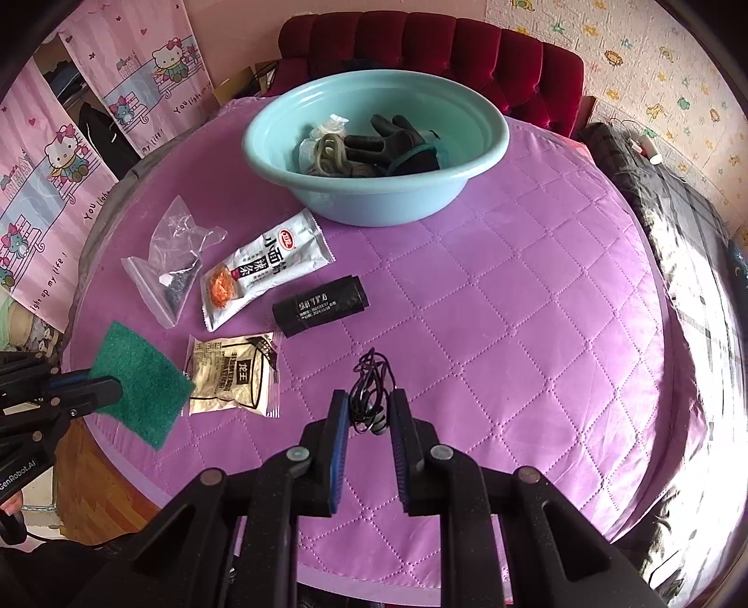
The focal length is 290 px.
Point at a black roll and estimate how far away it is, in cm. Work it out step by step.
Position in the image: (320, 307)
Edges: (274, 321), (363, 290)
Apparent size = sqrt((363 - 274)^2 + (321 - 290)^2) = 94 px
Actual size: about 8.0 cm
Depth = focal length * actual size / apparent size = 290 * 8.0 / 94 = 24.7 cm
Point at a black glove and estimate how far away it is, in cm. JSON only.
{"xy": [398, 145], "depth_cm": 24.4}
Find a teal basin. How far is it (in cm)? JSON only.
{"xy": [374, 201], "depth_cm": 22.4}
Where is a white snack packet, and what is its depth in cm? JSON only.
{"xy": [262, 271], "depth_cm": 25.3}
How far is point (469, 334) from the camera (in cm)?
23.2
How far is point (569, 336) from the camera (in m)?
0.218
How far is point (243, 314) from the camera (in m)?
0.261
